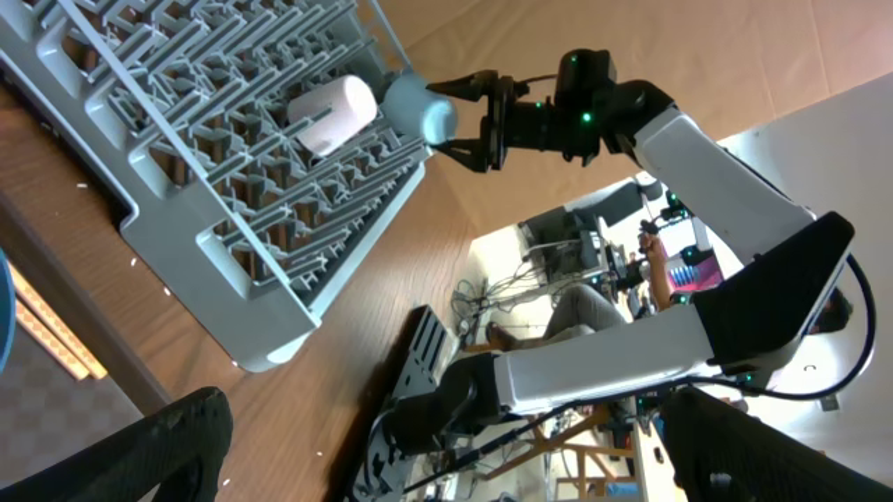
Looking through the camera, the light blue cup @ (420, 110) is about 22.9 in away.
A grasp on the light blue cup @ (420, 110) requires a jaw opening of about 2.6 in.
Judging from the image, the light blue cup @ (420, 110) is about 4.2 in long.
